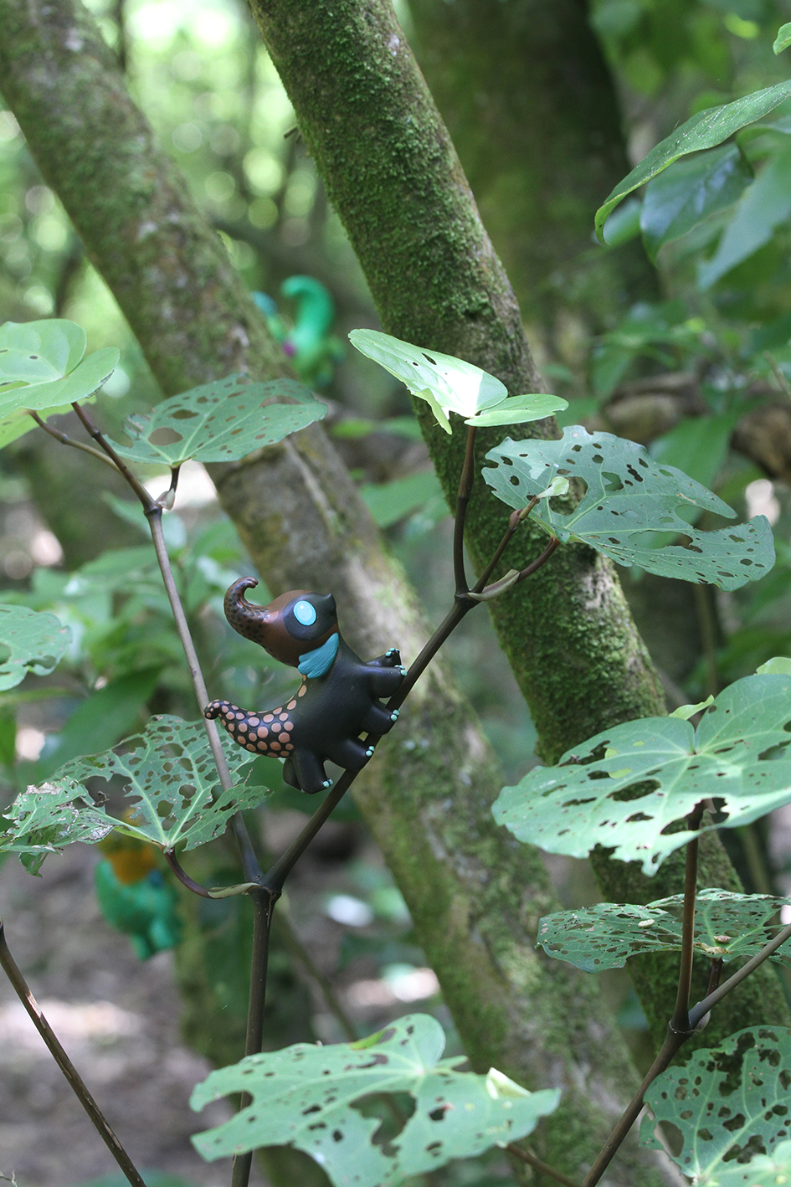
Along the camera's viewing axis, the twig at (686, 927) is 33cm out.
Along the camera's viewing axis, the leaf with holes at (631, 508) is 39cm out.
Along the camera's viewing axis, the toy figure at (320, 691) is 39cm out.
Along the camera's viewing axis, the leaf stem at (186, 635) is 42cm out.
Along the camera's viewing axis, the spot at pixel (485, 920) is 57cm out.
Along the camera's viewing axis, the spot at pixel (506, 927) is 57cm out.
